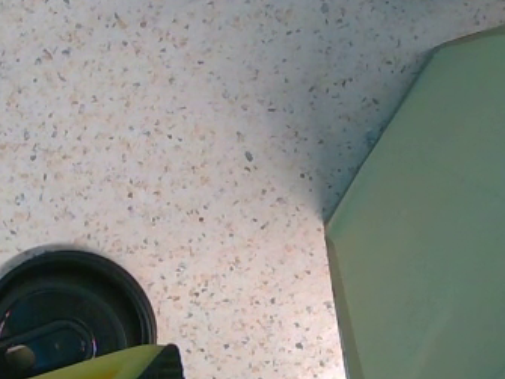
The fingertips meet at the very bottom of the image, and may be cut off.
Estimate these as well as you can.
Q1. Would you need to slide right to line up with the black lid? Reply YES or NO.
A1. NO

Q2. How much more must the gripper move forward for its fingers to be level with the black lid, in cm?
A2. Moving straight along its axis, the tool tip reaches the level of the black lid after 15.7 centimetres.

